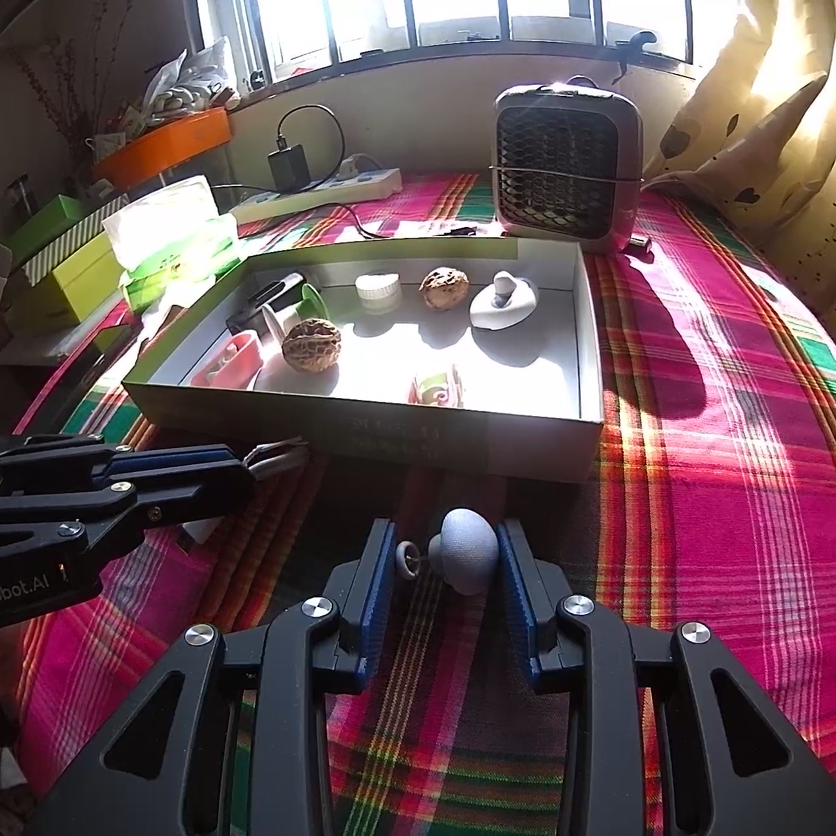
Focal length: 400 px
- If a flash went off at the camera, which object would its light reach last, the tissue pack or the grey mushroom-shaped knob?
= the tissue pack
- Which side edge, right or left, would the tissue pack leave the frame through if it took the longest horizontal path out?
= right
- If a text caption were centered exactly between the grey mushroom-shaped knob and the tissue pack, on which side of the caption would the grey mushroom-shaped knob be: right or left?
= right
